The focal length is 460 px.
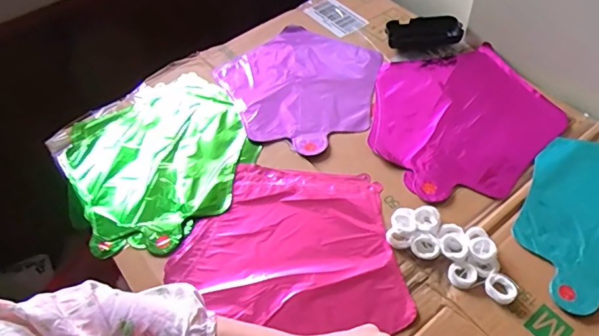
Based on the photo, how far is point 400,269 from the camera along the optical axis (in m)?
0.487

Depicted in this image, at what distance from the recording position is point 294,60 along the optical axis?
0.722 m

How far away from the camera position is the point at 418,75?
2.227ft

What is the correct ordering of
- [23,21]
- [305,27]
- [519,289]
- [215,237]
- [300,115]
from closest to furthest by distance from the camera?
[519,289], [215,237], [300,115], [305,27], [23,21]

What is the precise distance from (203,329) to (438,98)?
1.453 feet

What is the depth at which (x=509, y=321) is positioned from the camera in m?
0.445

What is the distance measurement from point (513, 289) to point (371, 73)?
36.5 centimetres

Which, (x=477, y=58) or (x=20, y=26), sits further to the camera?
(x=20, y=26)

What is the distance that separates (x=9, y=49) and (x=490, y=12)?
1123 millimetres

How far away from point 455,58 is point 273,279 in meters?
0.456

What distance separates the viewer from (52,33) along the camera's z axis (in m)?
1.054

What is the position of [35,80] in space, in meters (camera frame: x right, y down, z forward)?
(-0.731, -0.242, 1.270)

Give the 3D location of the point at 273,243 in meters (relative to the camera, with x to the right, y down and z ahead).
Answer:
(-0.029, 0.085, 0.516)

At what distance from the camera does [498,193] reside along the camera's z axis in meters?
0.539

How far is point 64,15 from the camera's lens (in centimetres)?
101.0

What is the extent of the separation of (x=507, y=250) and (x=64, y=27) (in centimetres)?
102.5

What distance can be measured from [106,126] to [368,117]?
1.213 ft

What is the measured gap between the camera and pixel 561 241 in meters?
0.491

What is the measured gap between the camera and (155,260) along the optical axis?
52.2 cm

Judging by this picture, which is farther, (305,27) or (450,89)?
(305,27)

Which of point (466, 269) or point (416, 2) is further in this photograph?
point (416, 2)

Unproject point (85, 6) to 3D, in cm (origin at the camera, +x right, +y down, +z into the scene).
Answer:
(-47.7, -36.0, 102.5)

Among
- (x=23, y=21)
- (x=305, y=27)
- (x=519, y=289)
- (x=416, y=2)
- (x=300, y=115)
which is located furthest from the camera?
(x=416, y=2)
